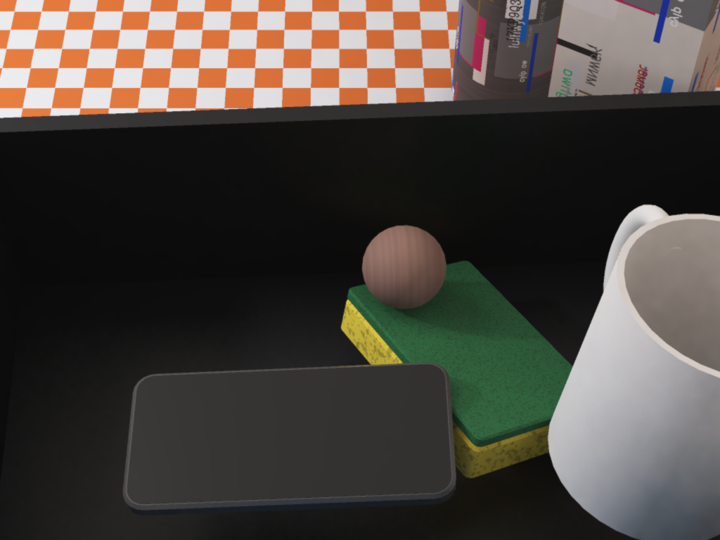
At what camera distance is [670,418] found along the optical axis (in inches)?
20.69

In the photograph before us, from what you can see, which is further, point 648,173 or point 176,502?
point 648,173

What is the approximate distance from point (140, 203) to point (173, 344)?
7.6 cm

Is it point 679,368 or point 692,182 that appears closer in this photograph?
point 679,368

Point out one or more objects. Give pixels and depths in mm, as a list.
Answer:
- sponge [477, 361]: 639 mm
- mug [645, 391]: 526 mm

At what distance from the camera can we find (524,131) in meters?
0.657

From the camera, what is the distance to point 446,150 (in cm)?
66.4

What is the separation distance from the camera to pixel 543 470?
2.173 ft

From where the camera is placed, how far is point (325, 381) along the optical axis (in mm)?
615

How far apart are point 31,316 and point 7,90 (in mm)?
174

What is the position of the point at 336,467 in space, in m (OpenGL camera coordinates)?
(-0.010, -0.084, -0.589)

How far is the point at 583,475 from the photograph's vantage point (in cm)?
57.5

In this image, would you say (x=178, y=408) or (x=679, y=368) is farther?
(x=178, y=408)

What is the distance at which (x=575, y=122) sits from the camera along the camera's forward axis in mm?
655

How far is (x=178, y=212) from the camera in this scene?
688 millimetres

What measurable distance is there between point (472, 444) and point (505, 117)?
0.157 m

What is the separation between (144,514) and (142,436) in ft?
0.118

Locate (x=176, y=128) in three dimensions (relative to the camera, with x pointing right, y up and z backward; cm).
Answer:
(-8.5, 6.6, -64.1)
